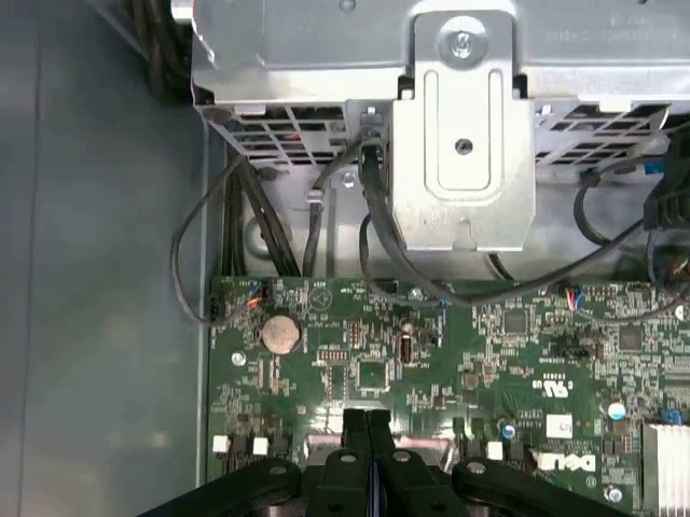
Comparing the spot at (329, 337) and the spot at (657, 61), the smaller distance from the camera belongs to the spot at (657, 61).
Measured from the camera, the farther of the spot at (581, 385) and the spot at (24, 161) is the spot at (581, 385).
The depth of the spot at (661, 394) is 21.5 cm.
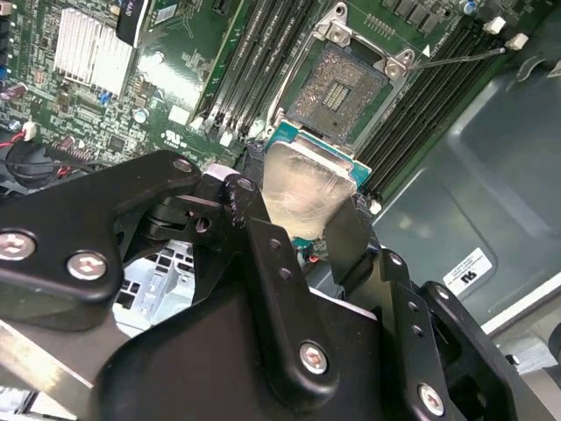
Comparing the spot at (163, 272) and the spot at (187, 72), the smaller distance from the camera belongs to the spot at (187, 72).
Measured from the camera, the farther of the spot at (180, 337) and the spot at (447, 96) is the spot at (447, 96).
The depth of the spot at (475, 132) is 24.6 cm.
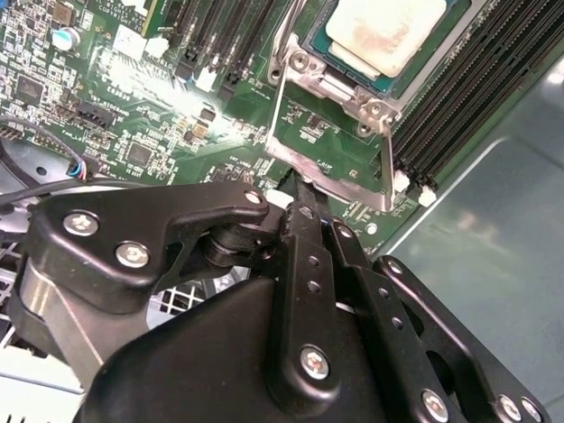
Comparing the spot at (212, 161) and the spot at (290, 26), the smaller distance from the camera belongs to the spot at (290, 26).
Measured from the camera, the farther of the spot at (291, 93) and the spot at (309, 272) is the spot at (291, 93).
The depth of the spot at (80, 258) is 6.5 cm.
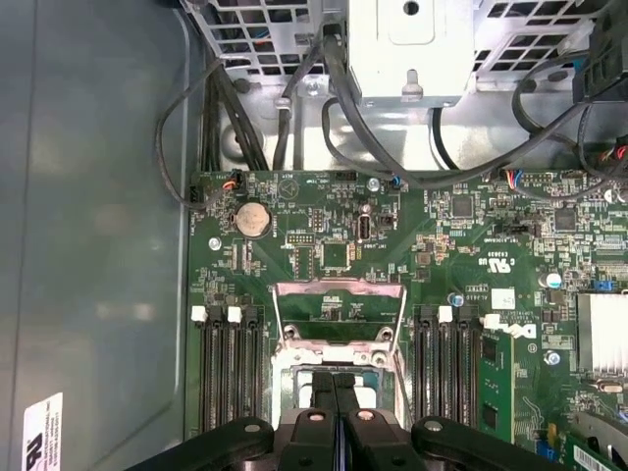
Comparing the spot at (38, 340) and the spot at (567, 318), the smaller distance from the camera belongs to the spot at (38, 340).
Measured from the camera, the farther of the spot at (224, 291) and the spot at (604, 441) is the spot at (224, 291).
The depth of the spot at (408, 405) is 21.8 cm.
